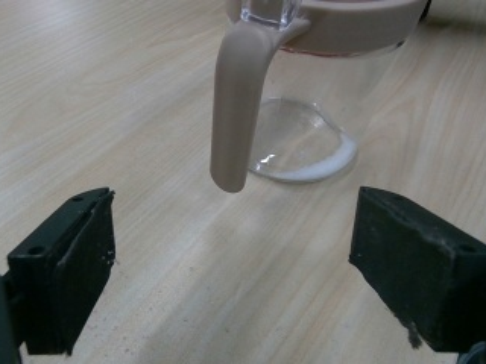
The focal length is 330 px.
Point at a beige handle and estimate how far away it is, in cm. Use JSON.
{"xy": [254, 41], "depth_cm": 10.6}
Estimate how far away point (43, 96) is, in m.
0.234
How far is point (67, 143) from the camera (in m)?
0.202
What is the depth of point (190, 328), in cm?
13.3
